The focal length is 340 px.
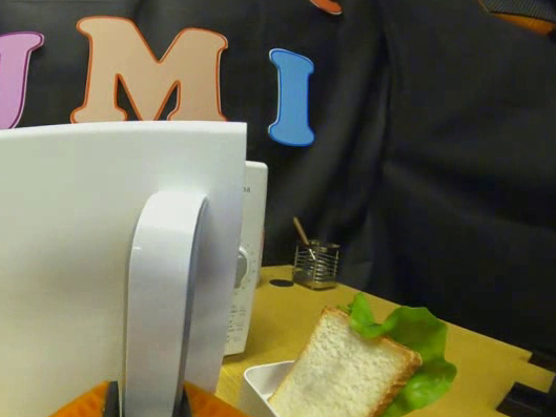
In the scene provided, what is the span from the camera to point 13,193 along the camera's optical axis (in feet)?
0.35

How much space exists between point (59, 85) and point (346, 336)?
0.67m

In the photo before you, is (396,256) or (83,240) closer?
(83,240)

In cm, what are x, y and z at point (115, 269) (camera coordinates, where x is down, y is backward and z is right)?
(2.7, -11.5, -6.1)

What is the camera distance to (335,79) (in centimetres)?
89.2

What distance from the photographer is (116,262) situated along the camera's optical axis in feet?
0.38

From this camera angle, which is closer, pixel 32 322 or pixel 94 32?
pixel 32 322

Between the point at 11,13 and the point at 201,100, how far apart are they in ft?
1.64

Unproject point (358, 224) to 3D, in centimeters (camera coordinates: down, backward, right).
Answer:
(4.6, -98.1, 24.4)

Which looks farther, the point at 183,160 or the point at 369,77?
the point at 369,77

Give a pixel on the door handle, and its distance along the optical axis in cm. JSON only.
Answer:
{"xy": [163, 328], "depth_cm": 9.4}

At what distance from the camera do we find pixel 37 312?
112 mm

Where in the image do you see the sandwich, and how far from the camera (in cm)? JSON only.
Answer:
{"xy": [352, 375], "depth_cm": 19.6}

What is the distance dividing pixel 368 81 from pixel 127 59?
25.84 inches

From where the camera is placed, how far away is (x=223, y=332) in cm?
13.1

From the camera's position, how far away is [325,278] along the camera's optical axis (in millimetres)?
688

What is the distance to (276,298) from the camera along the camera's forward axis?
602 millimetres

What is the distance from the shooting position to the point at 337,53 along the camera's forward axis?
0.90m

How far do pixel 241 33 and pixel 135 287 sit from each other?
83.4cm
